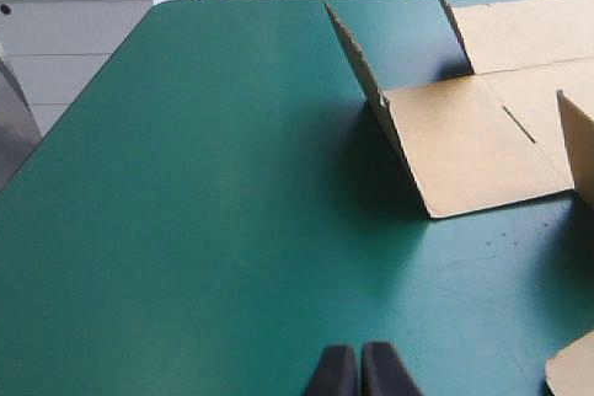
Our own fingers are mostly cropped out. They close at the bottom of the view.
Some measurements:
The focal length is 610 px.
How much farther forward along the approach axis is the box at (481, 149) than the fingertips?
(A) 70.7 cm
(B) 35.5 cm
B
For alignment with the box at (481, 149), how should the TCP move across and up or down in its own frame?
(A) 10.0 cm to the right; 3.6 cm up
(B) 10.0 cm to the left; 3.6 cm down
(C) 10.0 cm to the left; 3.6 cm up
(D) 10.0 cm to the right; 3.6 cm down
D
